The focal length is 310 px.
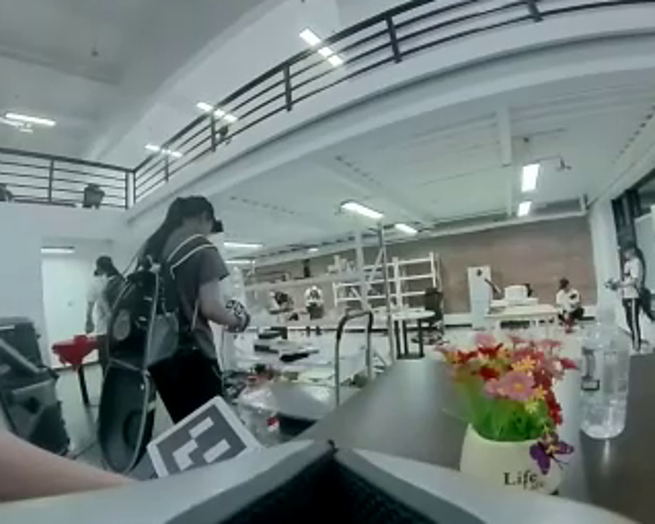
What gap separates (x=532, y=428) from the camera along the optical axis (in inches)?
10.03

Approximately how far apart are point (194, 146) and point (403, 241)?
4.50 m

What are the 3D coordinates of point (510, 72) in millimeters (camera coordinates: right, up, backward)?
(1289, 1385, -1869)

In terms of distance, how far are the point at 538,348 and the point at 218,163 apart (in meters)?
3.54

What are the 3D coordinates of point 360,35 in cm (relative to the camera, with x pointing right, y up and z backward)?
(30.7, 224.3, -273.2)

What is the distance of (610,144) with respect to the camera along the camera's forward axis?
2961mm

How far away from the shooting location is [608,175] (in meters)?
3.91

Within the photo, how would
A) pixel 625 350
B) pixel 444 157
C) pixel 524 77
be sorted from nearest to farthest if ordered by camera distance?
pixel 625 350
pixel 524 77
pixel 444 157

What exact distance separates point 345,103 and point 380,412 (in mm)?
2512

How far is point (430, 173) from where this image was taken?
3924mm

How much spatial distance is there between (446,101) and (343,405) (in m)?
2.29

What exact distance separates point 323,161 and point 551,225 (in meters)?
5.02

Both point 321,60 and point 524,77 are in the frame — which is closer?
point 524,77

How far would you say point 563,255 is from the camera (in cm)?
524.7

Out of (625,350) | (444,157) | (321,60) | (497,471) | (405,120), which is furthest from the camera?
(444,157)

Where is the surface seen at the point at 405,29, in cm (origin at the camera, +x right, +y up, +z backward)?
(69.3, 214.6, -247.7)

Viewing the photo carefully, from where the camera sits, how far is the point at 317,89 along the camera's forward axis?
3.00 m

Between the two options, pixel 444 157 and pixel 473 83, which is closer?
pixel 473 83

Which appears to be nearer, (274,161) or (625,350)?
(625,350)

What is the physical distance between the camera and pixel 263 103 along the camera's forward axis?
335.9 centimetres

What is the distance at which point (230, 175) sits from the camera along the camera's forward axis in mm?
3332

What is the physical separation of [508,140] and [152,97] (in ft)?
18.60

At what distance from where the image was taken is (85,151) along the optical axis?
20.331ft
